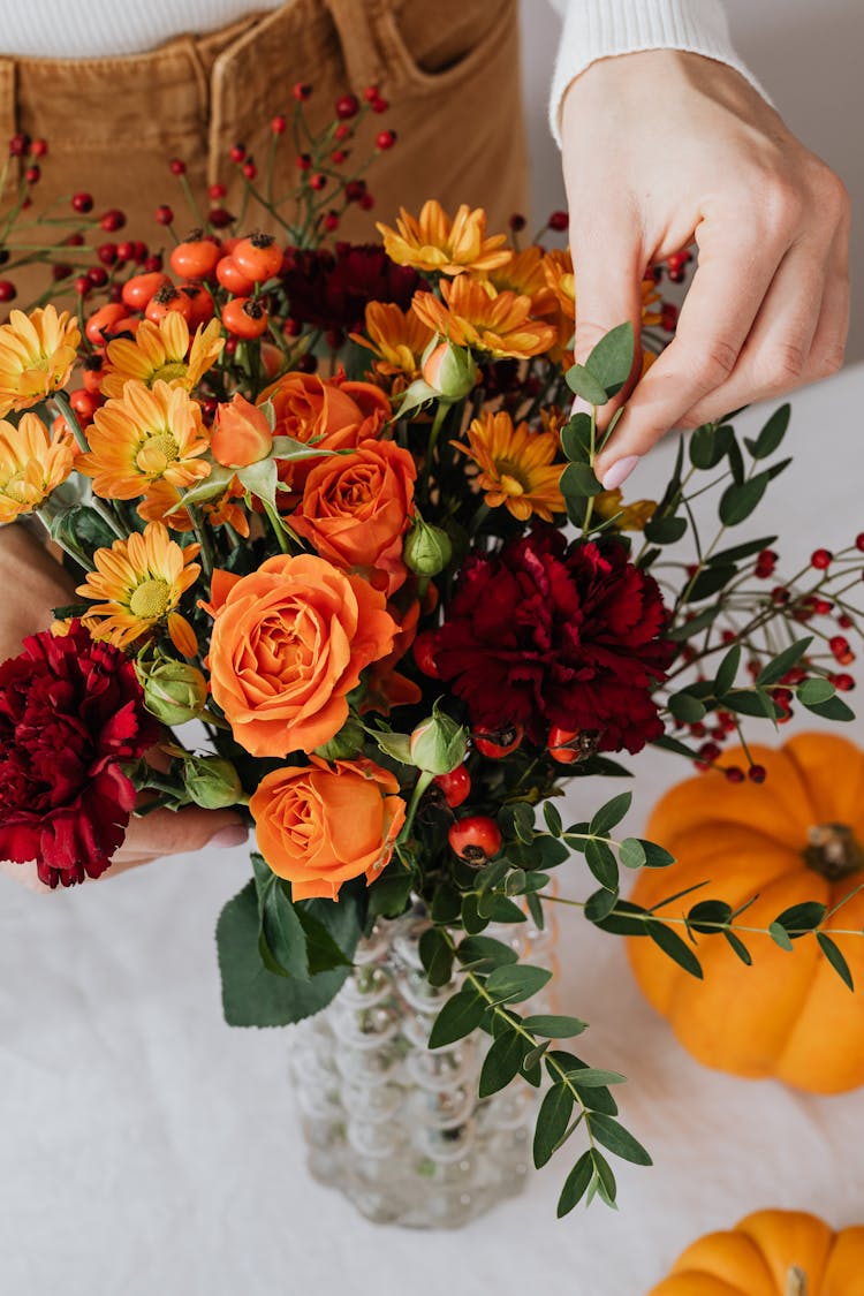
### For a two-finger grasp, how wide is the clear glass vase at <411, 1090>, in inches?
4.1 in

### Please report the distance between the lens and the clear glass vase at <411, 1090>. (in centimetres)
75.1 cm

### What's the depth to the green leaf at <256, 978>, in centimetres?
66.0 cm

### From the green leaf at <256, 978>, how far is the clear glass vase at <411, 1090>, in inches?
5.0 in

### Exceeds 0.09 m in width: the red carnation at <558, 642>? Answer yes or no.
no

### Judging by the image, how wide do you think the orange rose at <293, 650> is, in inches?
2.3 in

